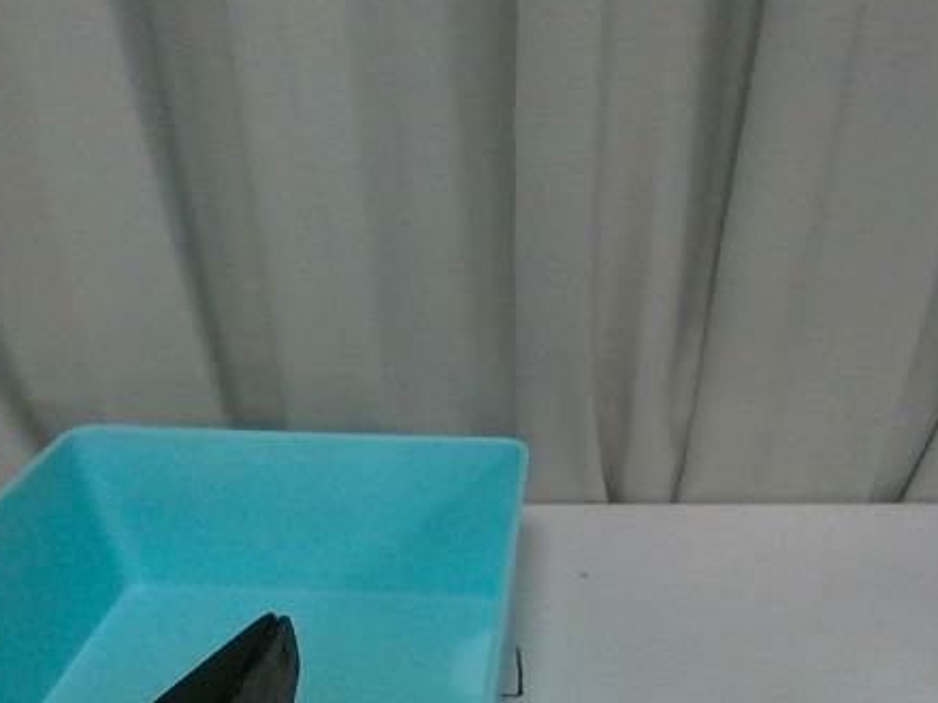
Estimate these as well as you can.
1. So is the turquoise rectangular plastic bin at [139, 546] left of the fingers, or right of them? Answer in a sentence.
The turquoise rectangular plastic bin is positioned to the gripper's left.
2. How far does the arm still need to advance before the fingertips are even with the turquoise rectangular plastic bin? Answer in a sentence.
The approach depth from the fingertips to the turquoise rectangular plastic bin is about 30.6 cm.
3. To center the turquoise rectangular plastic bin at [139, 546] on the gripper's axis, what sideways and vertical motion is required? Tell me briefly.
Go 23.8 cm left and 21.9 cm down.
